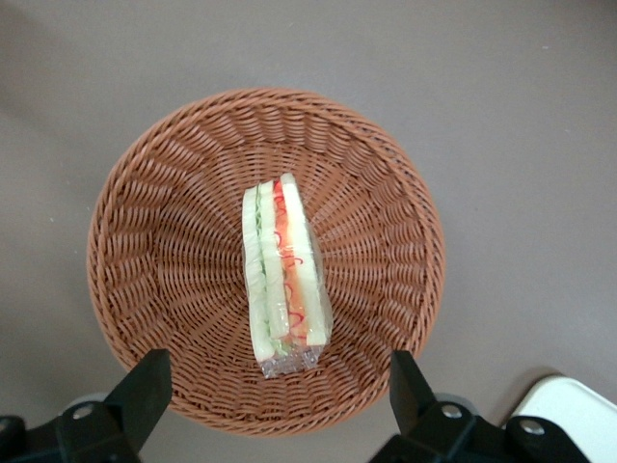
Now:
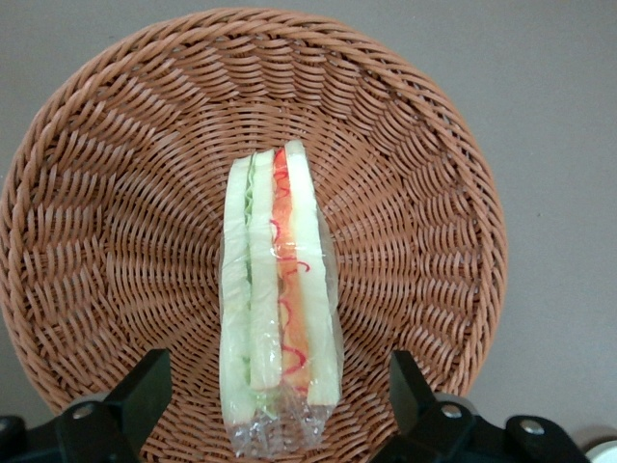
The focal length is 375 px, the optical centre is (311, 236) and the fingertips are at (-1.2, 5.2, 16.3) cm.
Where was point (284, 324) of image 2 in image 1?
[288, 298]
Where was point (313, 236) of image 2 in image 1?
[304, 240]
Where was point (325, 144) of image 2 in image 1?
[309, 172]
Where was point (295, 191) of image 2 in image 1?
[289, 210]
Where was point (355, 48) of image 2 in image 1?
[323, 109]
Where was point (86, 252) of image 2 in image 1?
[143, 264]
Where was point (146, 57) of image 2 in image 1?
[181, 128]
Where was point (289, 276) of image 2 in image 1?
[290, 268]
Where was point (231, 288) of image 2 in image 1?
[253, 279]
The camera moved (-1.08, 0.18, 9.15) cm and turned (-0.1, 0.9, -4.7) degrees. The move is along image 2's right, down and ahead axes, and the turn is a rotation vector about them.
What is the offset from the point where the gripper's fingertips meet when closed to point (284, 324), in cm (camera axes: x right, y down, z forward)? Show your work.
In image 1: (288, 298)
Lens distortion: small
With the camera's turn undone = (288, 298) rotated by (0.1, -0.9, 4.7) degrees = (277, 295)
Parallax in y = 295 - 324 = -29 px
Pixels from centre = 295 - 236 = 59 px
Depth = (focal length * move down - pixels from centre * move ahead) / parallax = (375 * 0.18 - 59 * 9.15) / (-29) = (67.5 - 539.85) / (-29) = -472.35 / (-29) = 16.3 cm
Right of the camera = (x - centre x) * depth / focal length = (284 - 311) * 16.3 / 375 = -1.2 cm
Down from the camera = (y - centre y) * depth / focal length = (324 - 236) * 16.3 / 375 = 3.8 cm
Offset = (right, down, depth) - fingertips = (-1.2, 3.8, 16.3) - (-1.2, 5.2, 16.3) = (0.0, -1.4, 0.0) cm
If I closed now, would that point be between the fingertips? maybe
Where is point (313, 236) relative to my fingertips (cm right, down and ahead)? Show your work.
In image 1: (304, 240)
Lens distortion: small
With the camera's turn undone = (304, 240) rotated by (0.1, -0.9, 4.7) degrees = (298, 239)
Parallax in x = 298 - 313 = -15 px
Pixels from centre = 298 - 311 = -13 px
Depth = (focal length * move right - pixels from centre * move ahead) / parallax = (375 * (-1.08) - (-13) * 9.15) / (-15) = (-405 - (-118.95)) / (-15) = -286.05 / (-15) = 19.1 cm
Right of the camera = (x - centre x) * depth / focal length = (313 - 311) * 19.1 / 375 = 0.1 cm
Down from the camera = (y - centre y) * depth / focal length = (236 - 236) * 19.1 / 375 = 0.0 cm
Offset = (right, down, depth) - fingertips = (0.1, 0.0, 19.1) - (-1.2, 5.2, 16.3) = (1.3, -5.2, 2.8) cm
If I closed now, would that point be between the fingertips? no
